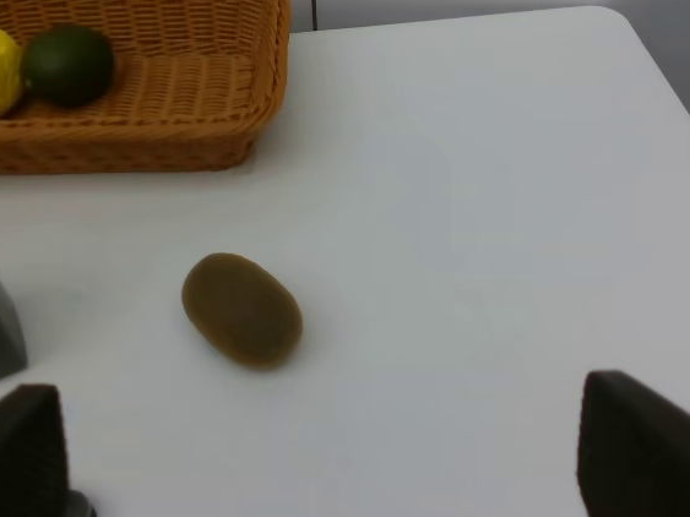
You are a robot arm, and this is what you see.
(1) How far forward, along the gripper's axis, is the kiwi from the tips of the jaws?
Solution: Around 27.6 centimeters.
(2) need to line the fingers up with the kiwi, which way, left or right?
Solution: Left.
